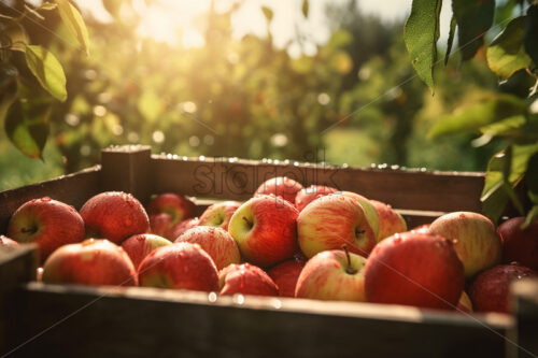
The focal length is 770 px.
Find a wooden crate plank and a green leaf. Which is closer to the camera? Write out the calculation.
Wooden crate plank: at (307, 174), depth ≈ 114.8 cm
Green leaf: at (479, 115), depth ≈ 54.3 cm
Depths: 54.3 < 114.8
Closer to the camera: green leaf
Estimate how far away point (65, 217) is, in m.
0.876
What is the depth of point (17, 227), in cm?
88.1
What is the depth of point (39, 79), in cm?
77.9
